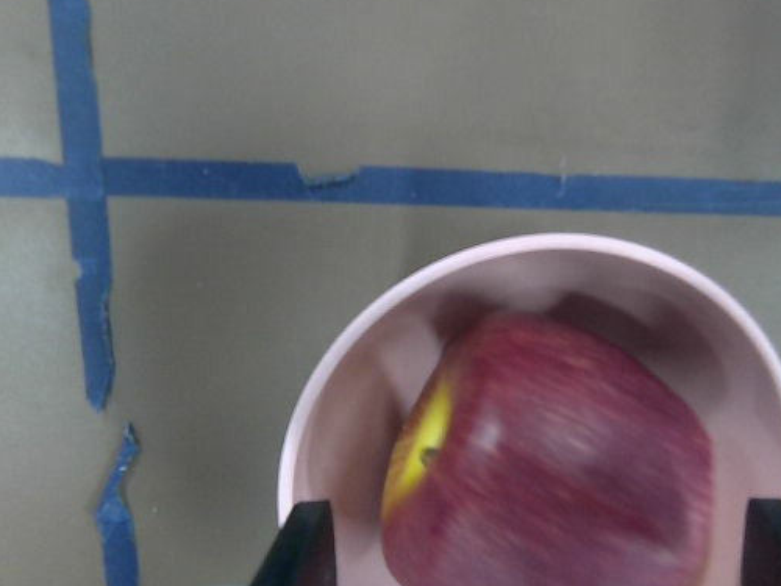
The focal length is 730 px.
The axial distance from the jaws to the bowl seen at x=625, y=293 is 5 cm.
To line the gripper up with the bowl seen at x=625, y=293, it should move 3 cm to the right and 4 cm up.
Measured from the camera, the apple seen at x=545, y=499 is 17 cm away.
